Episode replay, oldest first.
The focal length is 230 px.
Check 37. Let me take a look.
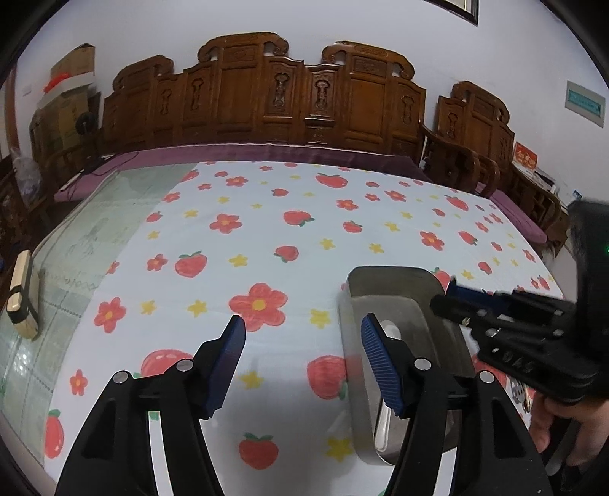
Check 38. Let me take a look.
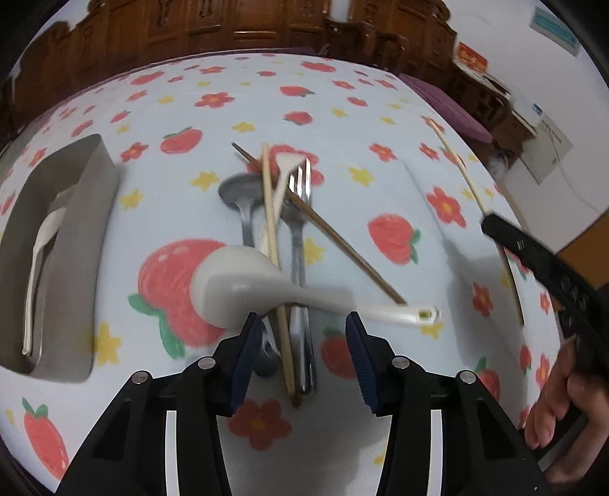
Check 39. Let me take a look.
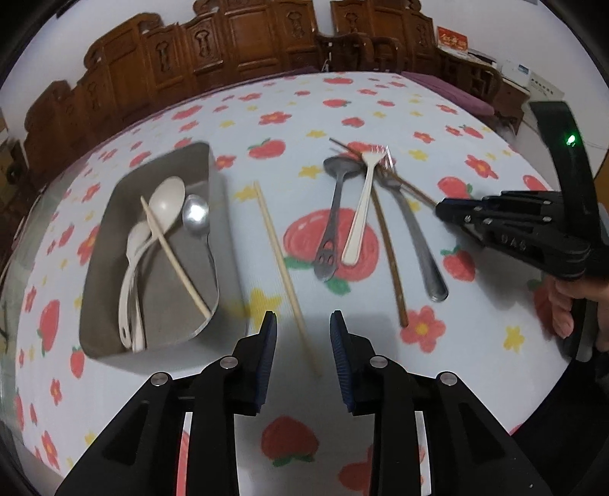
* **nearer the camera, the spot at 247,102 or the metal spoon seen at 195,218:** metal spoon seen at 195,218
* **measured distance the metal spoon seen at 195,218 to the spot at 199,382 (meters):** 0.16
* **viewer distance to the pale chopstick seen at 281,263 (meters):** 0.18
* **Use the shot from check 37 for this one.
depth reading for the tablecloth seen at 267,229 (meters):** 0.38
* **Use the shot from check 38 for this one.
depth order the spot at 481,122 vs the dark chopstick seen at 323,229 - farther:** spot at 481,122
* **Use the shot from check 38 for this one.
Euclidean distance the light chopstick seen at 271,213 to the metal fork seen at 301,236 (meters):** 0.03
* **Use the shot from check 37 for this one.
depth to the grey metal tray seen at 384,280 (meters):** 0.27
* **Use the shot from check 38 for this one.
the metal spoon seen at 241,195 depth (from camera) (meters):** 0.17
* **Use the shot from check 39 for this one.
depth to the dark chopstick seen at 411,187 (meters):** 0.22
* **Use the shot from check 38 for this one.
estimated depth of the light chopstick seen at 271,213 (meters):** 0.16
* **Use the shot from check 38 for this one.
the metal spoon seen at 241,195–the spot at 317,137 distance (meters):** 0.13
